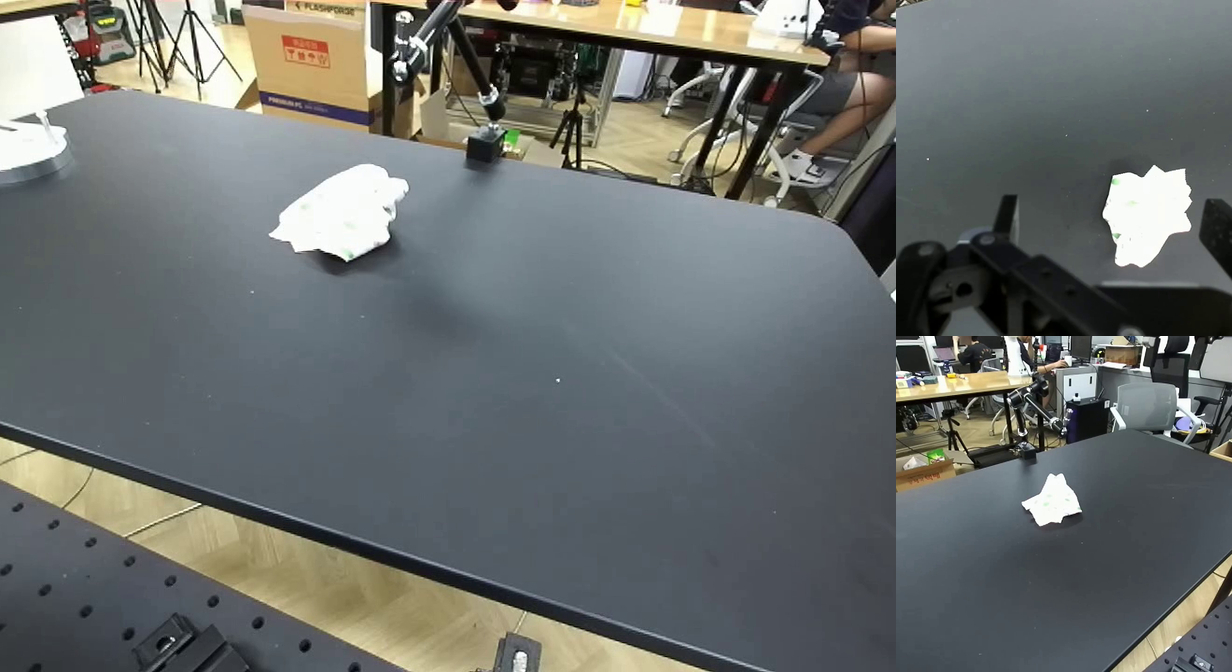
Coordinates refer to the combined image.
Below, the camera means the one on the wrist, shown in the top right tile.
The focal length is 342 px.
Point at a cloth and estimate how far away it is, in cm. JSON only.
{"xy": [1151, 214], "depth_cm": 54.9}
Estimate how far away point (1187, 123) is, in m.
0.506
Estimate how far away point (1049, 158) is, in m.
0.504
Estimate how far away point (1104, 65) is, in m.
0.465
